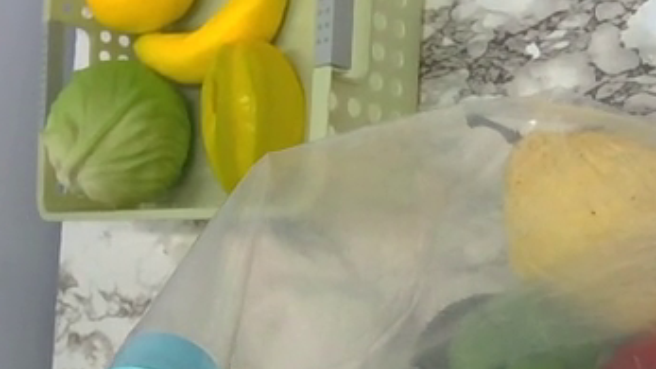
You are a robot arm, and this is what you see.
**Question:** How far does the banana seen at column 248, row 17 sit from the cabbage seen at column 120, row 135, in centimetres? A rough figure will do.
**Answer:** 11 centimetres.

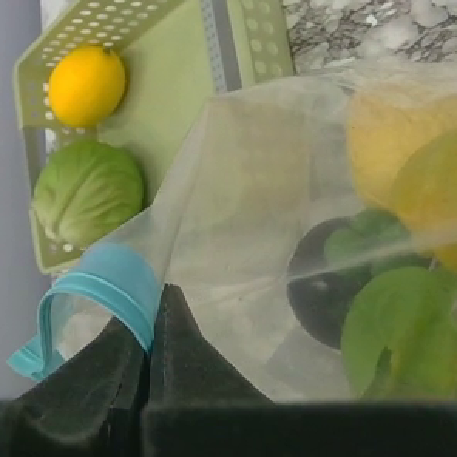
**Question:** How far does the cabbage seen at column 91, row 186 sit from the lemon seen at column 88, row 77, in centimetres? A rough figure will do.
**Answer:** 10 centimetres.

